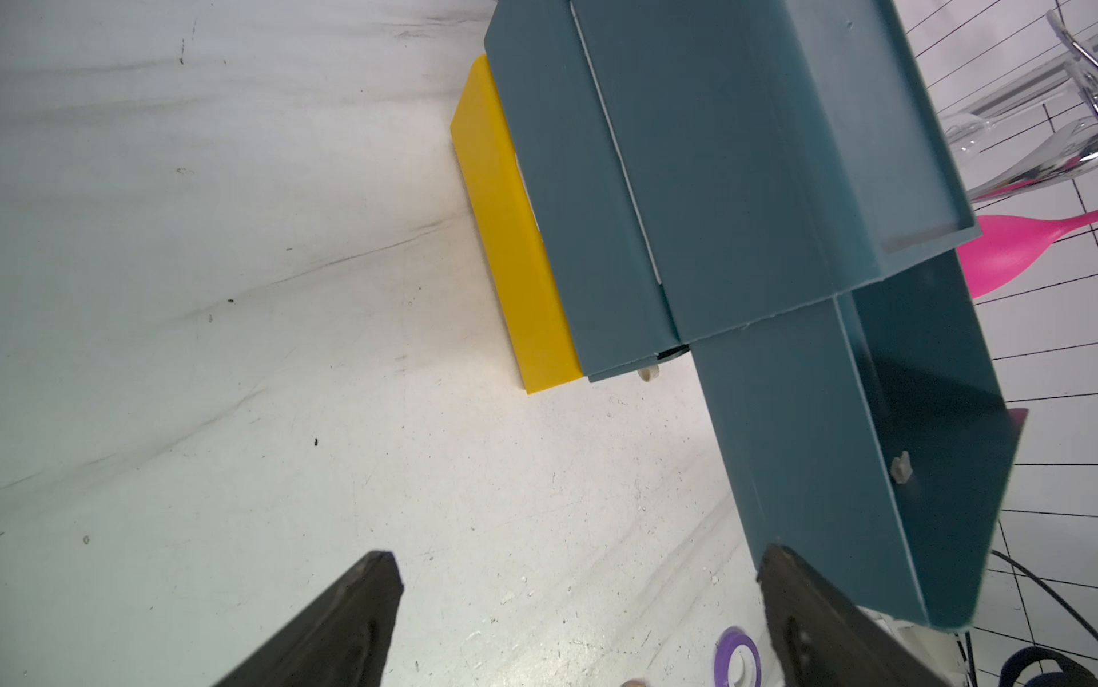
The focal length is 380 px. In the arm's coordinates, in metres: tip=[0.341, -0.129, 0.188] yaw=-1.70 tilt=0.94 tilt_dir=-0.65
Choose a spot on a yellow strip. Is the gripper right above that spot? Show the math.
Yellow strip: at (539, 330)
Where the gripper would land: (405, 512)
Error right in the picture ~ 0.057 m
Error up in the picture ~ 0.101 m
Picture right, in the arm's axes = (cos(yaw), sin(yaw)) = (cos(-1.70), sin(-1.70)) = (-0.129, -0.992)
Picture up, in the arm's axes = (-sin(yaw), cos(yaw)) = (0.992, -0.129)
Move = error right * picture right + error up * picture up = 0.057 * (-0.129, -0.992) + 0.101 * (0.992, -0.129) = (0.093, -0.070) m
Target = tip + move = (0.341, -0.129) + (0.093, -0.070) = (0.434, -0.199) m
Length of the move = sqrt(0.093**2 + (-0.070)**2) = 0.116 m
Lined up (within 0.02 m)? 0.116 >= 0.02, so no
